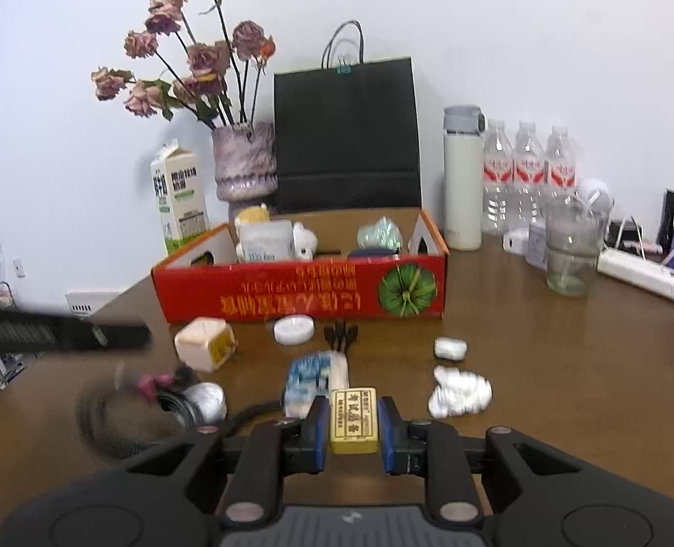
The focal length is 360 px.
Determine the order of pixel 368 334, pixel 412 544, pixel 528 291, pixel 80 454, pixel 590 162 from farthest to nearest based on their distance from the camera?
1. pixel 590 162
2. pixel 528 291
3. pixel 368 334
4. pixel 80 454
5. pixel 412 544

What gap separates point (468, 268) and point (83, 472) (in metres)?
0.507

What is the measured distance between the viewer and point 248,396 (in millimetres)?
273

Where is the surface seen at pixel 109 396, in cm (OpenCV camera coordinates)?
(-21.7, 10.8, 28.2)

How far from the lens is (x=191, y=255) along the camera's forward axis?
474mm

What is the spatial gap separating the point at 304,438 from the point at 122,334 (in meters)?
0.098

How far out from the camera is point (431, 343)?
323mm

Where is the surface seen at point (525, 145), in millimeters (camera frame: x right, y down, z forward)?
(345, -250, 587)

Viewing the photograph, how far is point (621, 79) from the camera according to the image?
19.17 inches

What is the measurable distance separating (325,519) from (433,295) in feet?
1.040

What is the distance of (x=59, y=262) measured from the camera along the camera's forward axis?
1050 millimetres

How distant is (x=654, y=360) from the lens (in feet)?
0.802

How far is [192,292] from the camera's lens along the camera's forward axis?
383 mm

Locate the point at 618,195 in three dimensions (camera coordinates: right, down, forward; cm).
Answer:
(57.5, -18.3, 57.8)

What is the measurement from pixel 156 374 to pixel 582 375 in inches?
15.26

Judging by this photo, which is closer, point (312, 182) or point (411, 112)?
point (411, 112)

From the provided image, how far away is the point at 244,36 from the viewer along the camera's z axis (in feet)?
1.615

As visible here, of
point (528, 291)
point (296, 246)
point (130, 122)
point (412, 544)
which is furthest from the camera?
point (130, 122)

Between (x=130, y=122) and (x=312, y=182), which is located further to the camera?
(x=130, y=122)

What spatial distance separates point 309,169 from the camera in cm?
62.4

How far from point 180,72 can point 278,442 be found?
34.98 inches

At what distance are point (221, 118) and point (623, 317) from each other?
0.720 metres

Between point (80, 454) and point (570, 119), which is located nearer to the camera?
point (80, 454)
